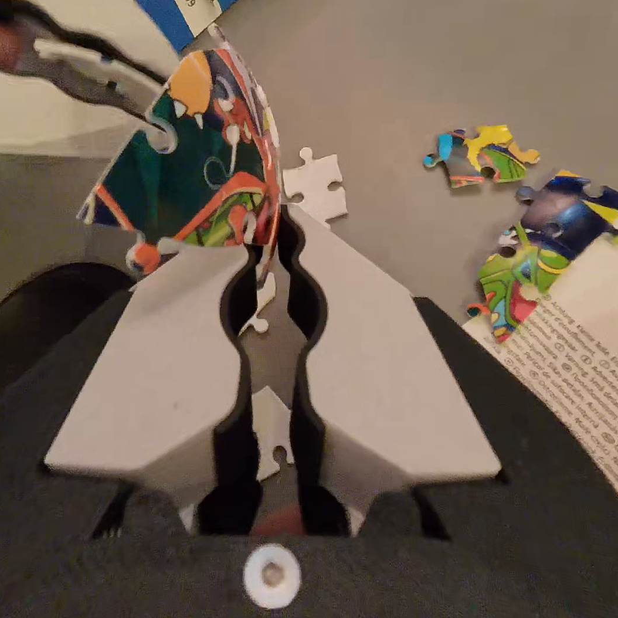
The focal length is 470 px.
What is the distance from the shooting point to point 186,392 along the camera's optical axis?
0.247 feet

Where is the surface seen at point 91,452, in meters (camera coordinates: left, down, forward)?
(0.031, 0.019, 0.066)

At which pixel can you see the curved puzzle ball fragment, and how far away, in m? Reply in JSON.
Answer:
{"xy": [195, 159], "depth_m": 0.086}

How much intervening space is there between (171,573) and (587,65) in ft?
0.758

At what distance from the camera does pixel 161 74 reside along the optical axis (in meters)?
0.143

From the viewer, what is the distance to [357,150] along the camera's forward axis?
0.664ft

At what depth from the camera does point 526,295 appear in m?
0.167

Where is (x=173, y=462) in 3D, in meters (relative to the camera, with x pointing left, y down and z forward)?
(0.019, 0.021, 0.067)

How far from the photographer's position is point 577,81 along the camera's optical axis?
193 mm

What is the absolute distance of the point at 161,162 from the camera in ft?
0.265

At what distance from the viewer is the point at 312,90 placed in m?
0.216

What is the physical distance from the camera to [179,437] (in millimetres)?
69

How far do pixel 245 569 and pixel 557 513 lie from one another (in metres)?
0.040
